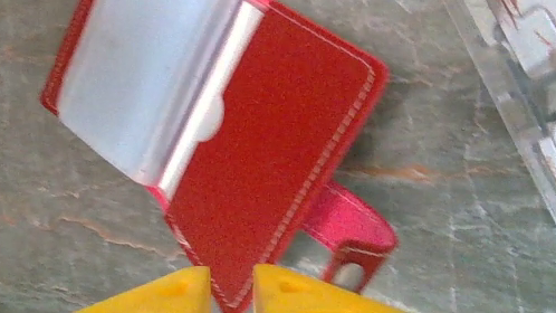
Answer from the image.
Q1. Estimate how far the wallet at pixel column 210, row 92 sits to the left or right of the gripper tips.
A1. left: 0.8 cm

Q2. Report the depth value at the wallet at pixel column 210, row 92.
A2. 17.8 cm

